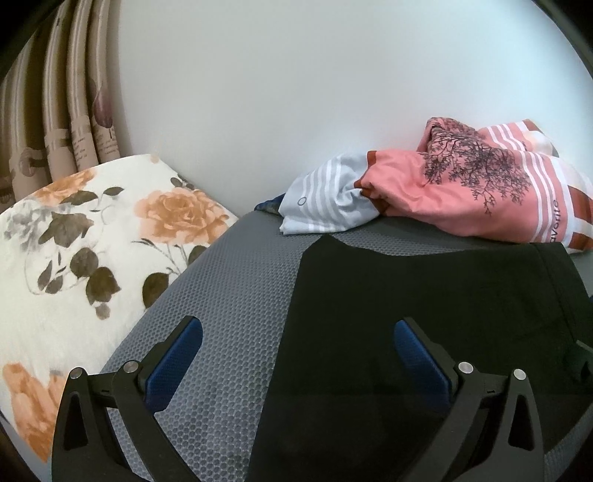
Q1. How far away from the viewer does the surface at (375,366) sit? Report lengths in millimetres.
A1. 127 millimetres

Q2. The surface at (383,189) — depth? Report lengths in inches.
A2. 11.2 inches

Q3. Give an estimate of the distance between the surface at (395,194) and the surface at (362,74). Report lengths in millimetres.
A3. 247 millimetres

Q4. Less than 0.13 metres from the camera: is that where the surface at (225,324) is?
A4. no

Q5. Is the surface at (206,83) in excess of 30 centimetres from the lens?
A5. yes

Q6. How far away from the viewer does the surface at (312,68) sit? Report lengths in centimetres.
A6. 32.7 centimetres

